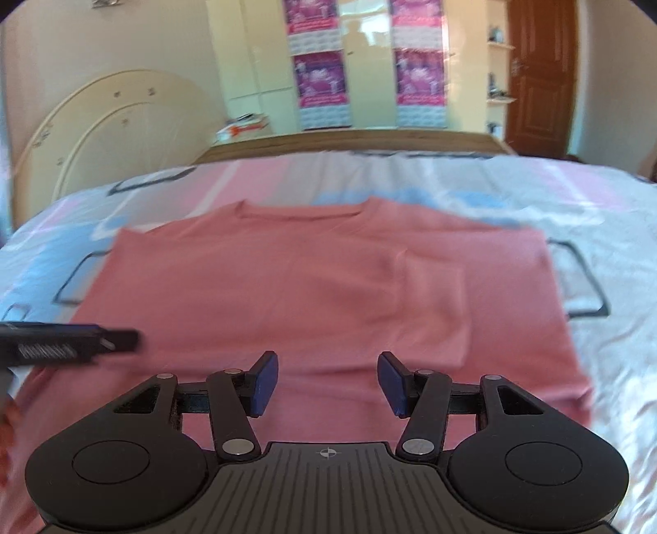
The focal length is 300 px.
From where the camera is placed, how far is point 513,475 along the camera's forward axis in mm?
42

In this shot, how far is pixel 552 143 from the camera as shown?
227.9 centimetres

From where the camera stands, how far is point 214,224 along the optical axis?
1.156 feet

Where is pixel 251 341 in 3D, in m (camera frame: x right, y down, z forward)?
(-0.054, 0.043, 0.212)

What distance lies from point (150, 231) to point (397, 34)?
228.1 centimetres

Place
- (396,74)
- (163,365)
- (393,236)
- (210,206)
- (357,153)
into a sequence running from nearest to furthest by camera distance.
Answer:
1. (163,365)
2. (393,236)
3. (210,206)
4. (357,153)
5. (396,74)

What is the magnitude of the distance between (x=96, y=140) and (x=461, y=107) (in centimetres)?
243.5

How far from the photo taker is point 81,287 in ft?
1.062

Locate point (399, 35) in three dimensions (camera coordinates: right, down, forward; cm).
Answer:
(53.3, -179.7, 163.5)

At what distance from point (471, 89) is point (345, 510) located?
261.9cm

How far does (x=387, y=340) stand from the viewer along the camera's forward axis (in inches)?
7.83

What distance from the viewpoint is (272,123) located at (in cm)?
225.4

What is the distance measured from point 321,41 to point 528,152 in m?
2.260

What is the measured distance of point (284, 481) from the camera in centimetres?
4.7

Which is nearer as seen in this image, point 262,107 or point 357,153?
point 357,153

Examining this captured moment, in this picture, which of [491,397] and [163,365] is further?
[163,365]

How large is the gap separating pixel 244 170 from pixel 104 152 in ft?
3.622

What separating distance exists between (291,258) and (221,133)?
217.0 cm

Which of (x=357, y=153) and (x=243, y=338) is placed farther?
(x=357, y=153)

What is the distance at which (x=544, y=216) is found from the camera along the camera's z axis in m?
0.287

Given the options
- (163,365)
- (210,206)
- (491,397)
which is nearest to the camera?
(491,397)

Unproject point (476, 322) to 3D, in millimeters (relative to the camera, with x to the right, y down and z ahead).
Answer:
(107, 29, 197)

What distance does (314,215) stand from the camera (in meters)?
0.334
